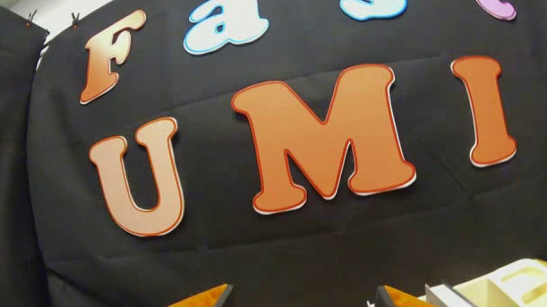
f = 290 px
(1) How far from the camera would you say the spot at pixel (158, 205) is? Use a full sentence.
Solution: From the lens, the spot at pixel (158, 205) is about 67.0 cm away.
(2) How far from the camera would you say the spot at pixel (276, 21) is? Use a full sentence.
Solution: From the lens, the spot at pixel (276, 21) is about 63.8 cm away.
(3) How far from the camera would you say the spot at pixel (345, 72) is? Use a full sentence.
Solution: From the lens, the spot at pixel (345, 72) is about 59.9 cm away.
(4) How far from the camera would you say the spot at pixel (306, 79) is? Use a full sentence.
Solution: From the lens, the spot at pixel (306, 79) is about 61.3 cm away.
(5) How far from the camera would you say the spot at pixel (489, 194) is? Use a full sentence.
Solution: From the lens, the spot at pixel (489, 194) is about 54.6 cm away.
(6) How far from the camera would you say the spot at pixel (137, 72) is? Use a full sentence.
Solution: From the lens, the spot at pixel (137, 72) is about 70.5 cm away.
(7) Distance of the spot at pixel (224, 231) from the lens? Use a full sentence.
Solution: The spot at pixel (224, 231) appears at a camera distance of 63.9 cm.
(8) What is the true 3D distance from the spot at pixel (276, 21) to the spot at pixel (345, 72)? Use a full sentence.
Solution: The 3D distance between the spot at pixel (276, 21) and the spot at pixel (345, 72) comes to 22.9 cm.
